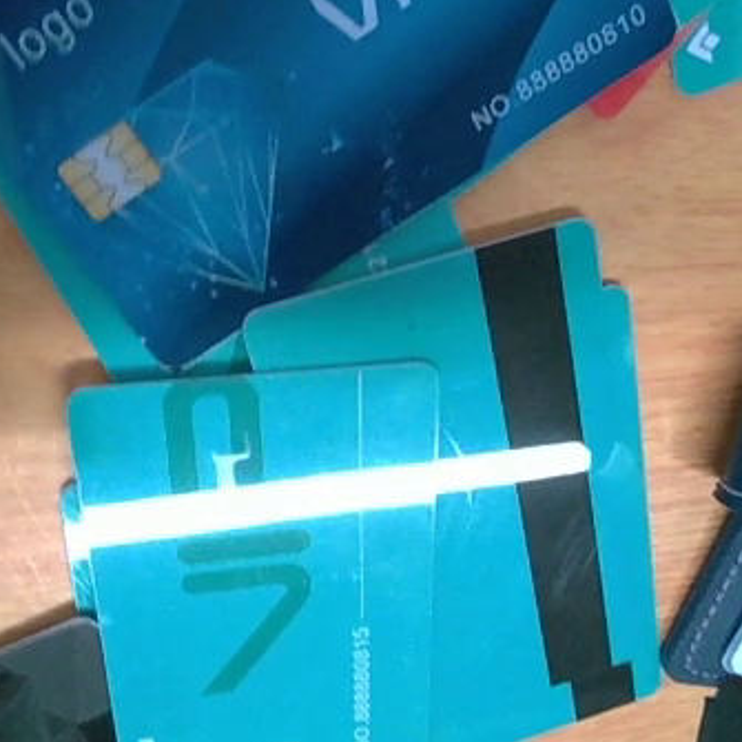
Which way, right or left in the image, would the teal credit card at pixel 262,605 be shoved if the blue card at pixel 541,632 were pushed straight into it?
left

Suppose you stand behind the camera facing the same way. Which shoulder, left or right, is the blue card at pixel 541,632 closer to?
right

